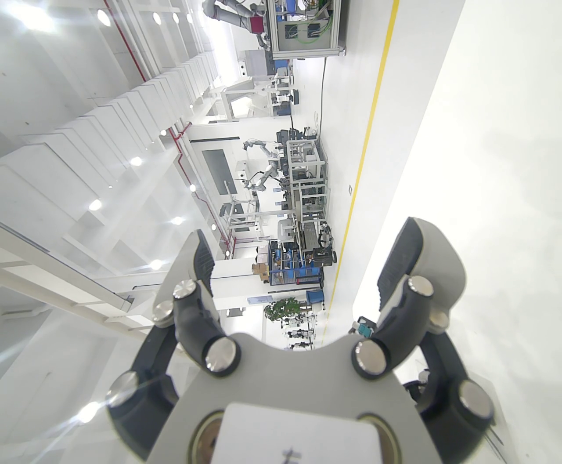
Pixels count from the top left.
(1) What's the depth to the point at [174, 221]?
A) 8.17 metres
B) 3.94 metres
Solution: A) 8.17 metres
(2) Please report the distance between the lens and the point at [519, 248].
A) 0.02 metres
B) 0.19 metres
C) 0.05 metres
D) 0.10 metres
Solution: B) 0.19 metres
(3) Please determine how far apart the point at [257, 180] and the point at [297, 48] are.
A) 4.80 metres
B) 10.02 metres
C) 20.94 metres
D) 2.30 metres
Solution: D) 2.30 metres
